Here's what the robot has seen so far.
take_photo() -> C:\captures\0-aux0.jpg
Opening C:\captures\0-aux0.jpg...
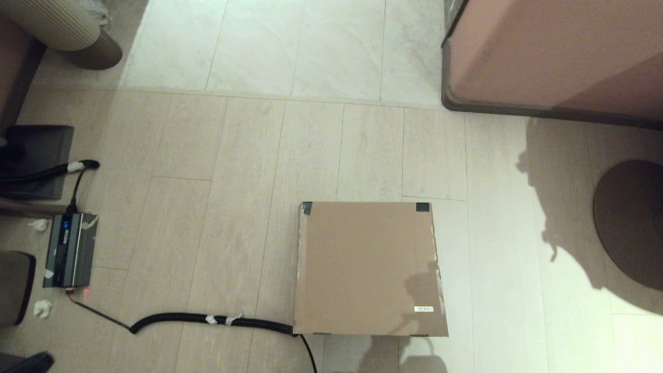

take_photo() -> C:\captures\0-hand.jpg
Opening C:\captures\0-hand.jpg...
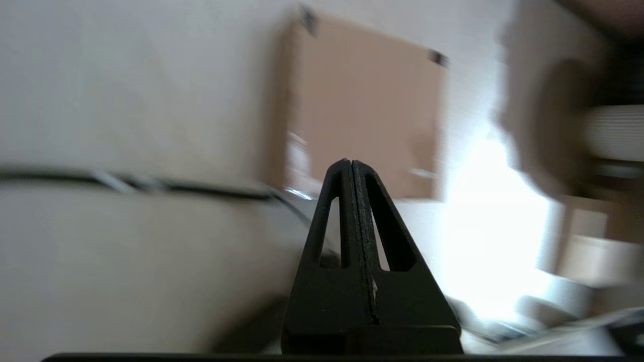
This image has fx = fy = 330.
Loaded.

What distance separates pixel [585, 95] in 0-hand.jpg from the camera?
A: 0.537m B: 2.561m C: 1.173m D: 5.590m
C: 1.173m

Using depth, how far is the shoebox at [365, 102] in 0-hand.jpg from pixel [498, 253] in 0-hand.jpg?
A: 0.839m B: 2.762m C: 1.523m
A: 0.839m

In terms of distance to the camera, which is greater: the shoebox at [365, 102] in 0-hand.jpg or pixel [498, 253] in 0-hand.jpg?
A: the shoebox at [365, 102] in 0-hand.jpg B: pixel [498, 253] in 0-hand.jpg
B: pixel [498, 253] in 0-hand.jpg

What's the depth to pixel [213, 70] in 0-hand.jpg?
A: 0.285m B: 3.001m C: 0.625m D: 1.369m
C: 0.625m

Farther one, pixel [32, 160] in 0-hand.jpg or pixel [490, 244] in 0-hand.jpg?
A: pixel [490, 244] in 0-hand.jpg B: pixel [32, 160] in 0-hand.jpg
A: pixel [490, 244] in 0-hand.jpg

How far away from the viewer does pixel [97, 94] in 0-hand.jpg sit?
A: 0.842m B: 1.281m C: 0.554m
C: 0.554m

